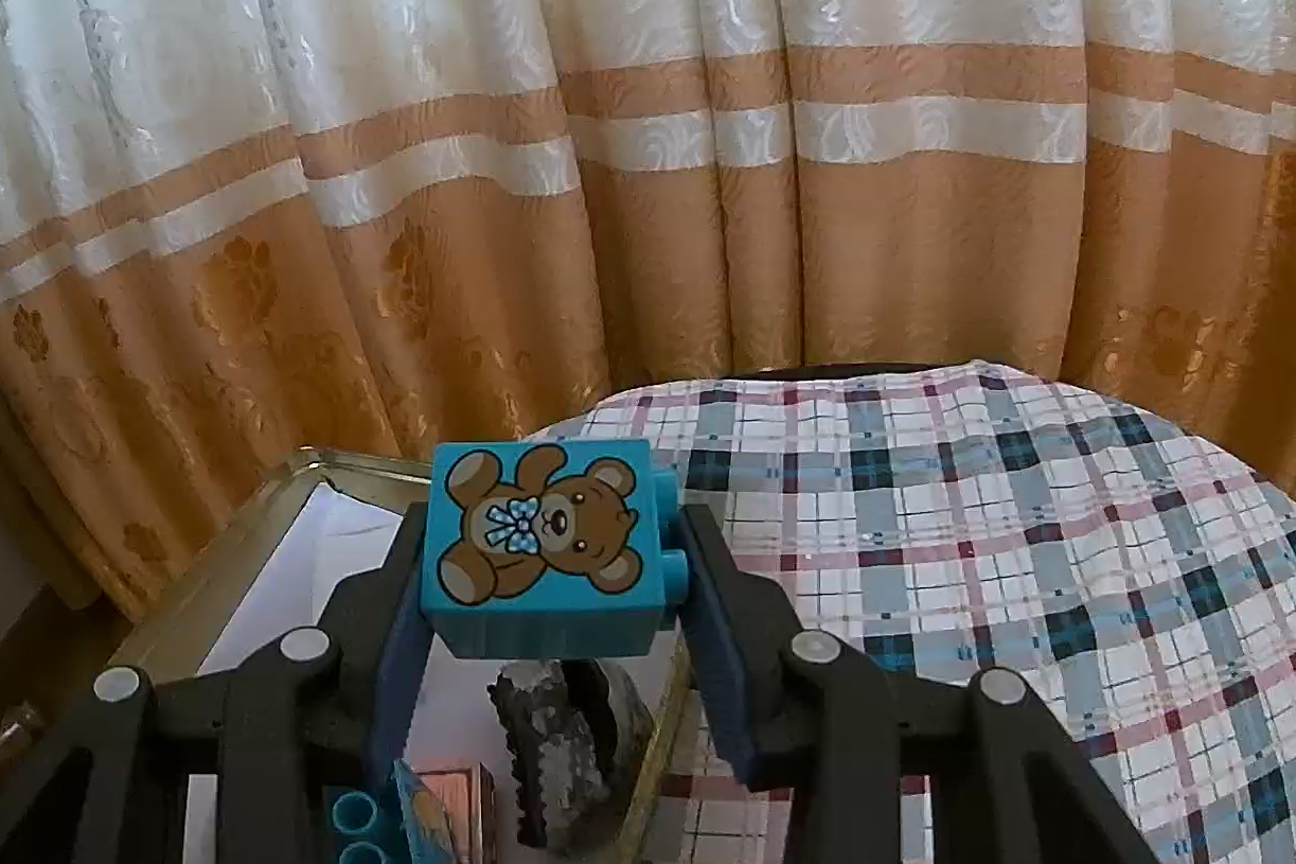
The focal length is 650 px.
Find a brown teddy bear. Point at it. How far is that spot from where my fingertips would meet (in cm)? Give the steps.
Where the fingertips would meet: pixel (559, 531), depth ≈ 12.9 cm
Brown teddy bear: pixel (526, 528), depth ≈ 10.1 cm
Forward = object depth - fingertip depth = 10.1 - 12.9 = -2.8 cm
Right of the fingertips ≈ -0.6 cm
Down from the fingertips ≈ -0.8 cm
Distance = √(forward² + right² + down²) = √((-2.8)² + (-0.6)² + (-0.8)²) = 3.0 cm
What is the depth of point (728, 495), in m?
0.298
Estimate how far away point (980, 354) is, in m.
0.354
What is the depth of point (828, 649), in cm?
7.4
